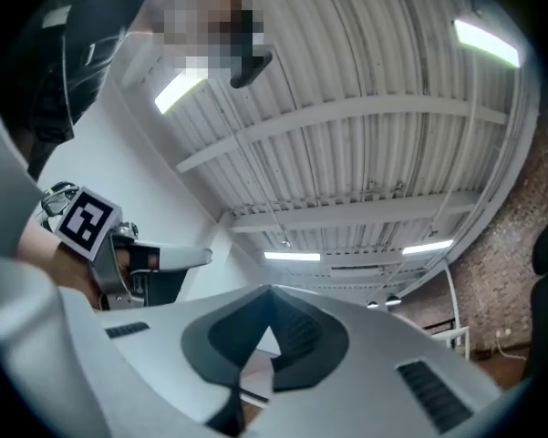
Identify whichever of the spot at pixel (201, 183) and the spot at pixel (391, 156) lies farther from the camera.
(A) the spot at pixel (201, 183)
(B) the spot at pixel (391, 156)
A
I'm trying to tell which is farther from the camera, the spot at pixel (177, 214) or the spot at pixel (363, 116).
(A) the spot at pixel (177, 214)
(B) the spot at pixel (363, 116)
A
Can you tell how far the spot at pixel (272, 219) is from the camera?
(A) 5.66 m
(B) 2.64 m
B
